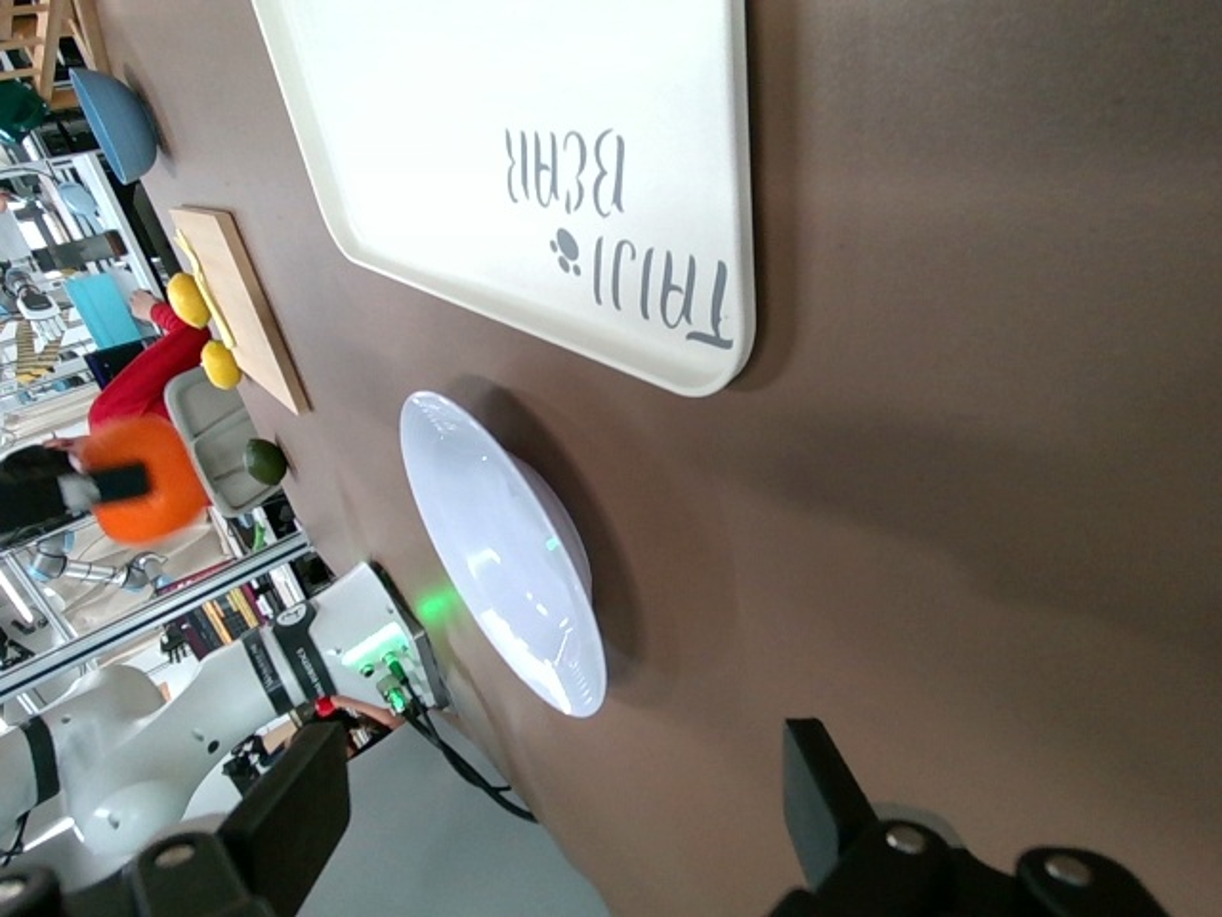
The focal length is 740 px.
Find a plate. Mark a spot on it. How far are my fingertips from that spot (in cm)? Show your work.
Where the fingertips would meet: at (566, 730), depth ≈ 16.4 cm
Plate: at (505, 554), depth ≈ 50.3 cm
Forward = object depth - fingertip depth = 50.3 - 16.4 = 33.9 cm
Right of the fingertips ≈ -6.4 cm
Down from the fingertips ≈ 0.4 cm
Straight-line distance = √(forward² + right² + down²) = √(33.9² + (-6.4)² + 0.4²) = 34.5 cm
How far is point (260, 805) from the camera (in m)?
0.116
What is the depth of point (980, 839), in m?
0.257
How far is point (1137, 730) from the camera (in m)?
0.191
